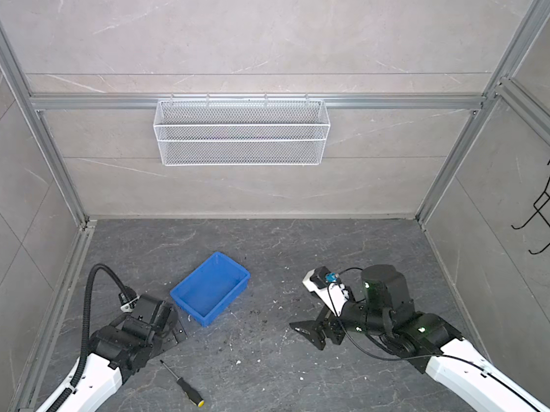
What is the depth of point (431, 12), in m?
0.801
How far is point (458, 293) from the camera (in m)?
1.107
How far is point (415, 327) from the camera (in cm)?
55.3
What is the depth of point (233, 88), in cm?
92.6
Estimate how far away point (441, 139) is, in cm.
104.8
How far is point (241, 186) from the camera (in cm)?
117.8
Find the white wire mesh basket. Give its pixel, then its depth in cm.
(184, 138), 95.9 cm
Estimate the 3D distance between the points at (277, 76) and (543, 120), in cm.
59.5
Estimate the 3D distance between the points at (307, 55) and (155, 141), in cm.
42.6
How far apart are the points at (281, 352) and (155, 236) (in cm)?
55.8
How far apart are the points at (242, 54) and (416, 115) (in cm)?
51.3
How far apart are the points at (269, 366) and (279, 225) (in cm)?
49.4
